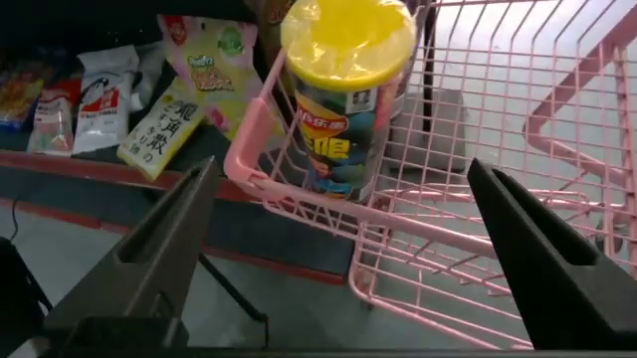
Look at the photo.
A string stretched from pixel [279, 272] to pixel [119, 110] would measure 58.8 centimeters.
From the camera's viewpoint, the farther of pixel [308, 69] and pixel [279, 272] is pixel [279, 272].
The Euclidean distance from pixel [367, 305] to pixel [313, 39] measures 82.6 centimeters.
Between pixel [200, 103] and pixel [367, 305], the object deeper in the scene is pixel [367, 305].
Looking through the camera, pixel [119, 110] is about 63.1 centimeters away.
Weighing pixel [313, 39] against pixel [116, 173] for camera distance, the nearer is pixel [313, 39].
